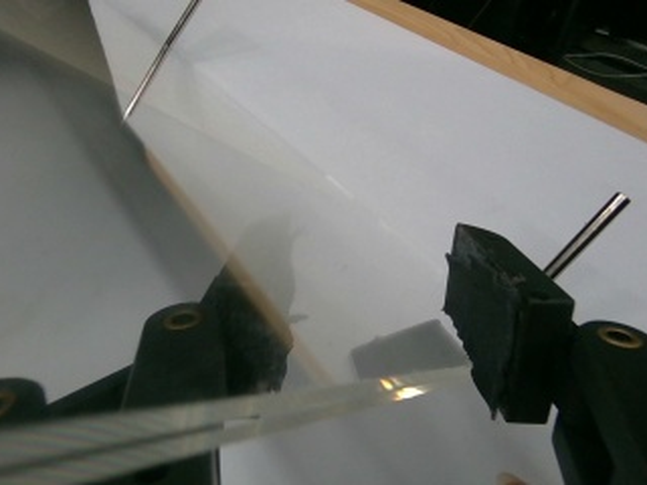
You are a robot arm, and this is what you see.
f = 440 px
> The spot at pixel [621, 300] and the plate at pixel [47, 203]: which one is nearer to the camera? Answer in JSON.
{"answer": "spot at pixel [621, 300]"}
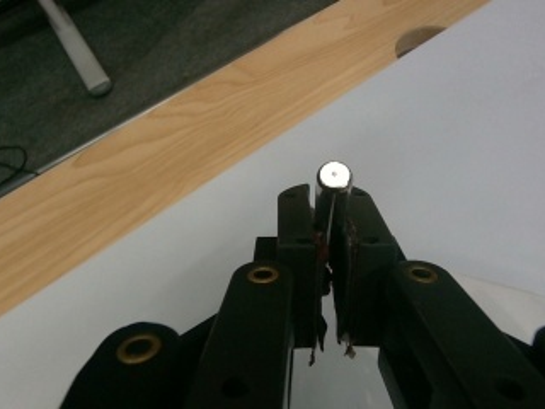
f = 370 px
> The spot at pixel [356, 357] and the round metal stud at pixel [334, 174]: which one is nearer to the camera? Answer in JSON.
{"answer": "round metal stud at pixel [334, 174]"}
